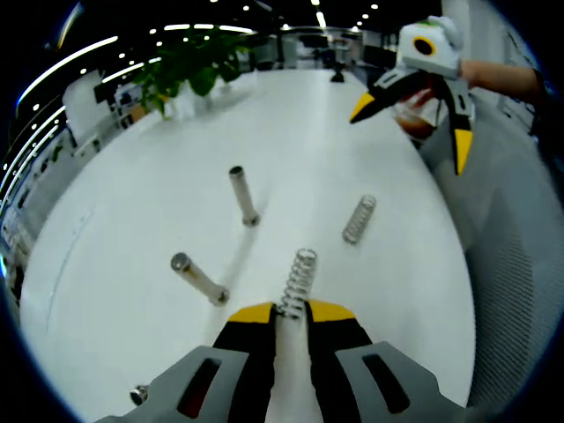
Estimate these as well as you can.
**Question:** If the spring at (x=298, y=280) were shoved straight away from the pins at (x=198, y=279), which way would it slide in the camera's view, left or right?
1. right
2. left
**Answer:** 1

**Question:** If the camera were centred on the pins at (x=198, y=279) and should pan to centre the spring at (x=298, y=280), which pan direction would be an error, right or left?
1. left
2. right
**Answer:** 1

